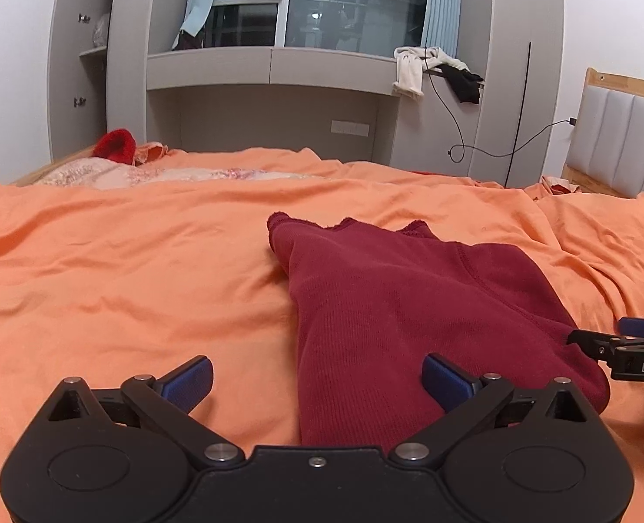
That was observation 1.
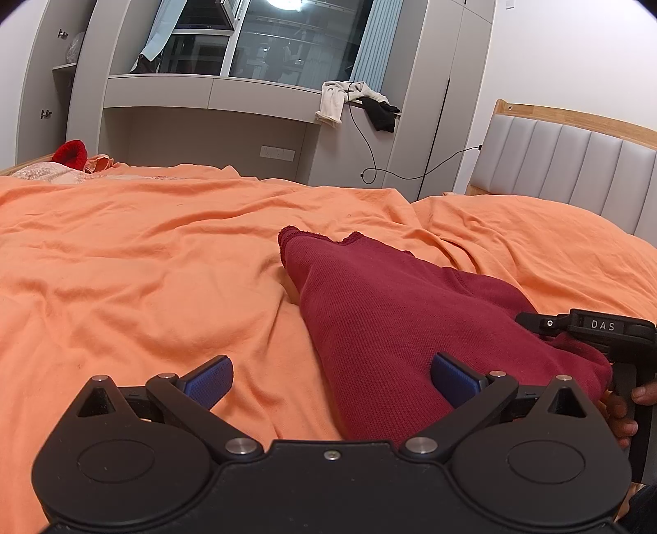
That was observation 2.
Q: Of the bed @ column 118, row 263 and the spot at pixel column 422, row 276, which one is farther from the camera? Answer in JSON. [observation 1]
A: {"estimate": "bed @ column 118, row 263"}
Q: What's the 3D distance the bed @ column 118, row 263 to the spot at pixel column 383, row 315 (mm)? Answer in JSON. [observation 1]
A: {"estimate_mm": 279}
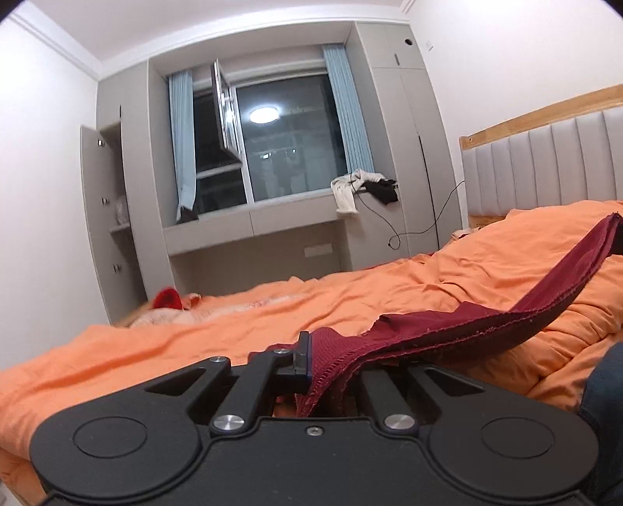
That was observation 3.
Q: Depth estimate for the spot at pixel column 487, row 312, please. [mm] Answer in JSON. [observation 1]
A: {"estimate_mm": 187}
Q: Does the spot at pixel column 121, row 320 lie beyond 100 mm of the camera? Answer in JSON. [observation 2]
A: {"estimate": true}
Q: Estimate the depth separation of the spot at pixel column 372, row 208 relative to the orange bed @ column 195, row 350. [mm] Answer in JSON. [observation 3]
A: {"estimate_mm": 1421}
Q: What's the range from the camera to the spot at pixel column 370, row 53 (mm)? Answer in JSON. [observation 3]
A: {"estimate_mm": 1931}
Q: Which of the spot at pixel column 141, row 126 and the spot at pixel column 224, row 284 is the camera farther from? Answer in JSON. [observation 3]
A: {"estimate": "spot at pixel column 224, row 284"}
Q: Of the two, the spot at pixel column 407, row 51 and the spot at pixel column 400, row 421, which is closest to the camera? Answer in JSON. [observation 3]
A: {"estimate": "spot at pixel column 400, row 421"}
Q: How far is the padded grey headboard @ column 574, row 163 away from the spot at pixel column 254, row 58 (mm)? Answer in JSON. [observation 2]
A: {"estimate_mm": 2304}
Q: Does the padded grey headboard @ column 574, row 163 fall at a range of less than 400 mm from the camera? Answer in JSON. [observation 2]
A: {"estimate": false}
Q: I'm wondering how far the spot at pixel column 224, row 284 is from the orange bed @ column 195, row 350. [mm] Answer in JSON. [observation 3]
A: {"estimate_mm": 1962}
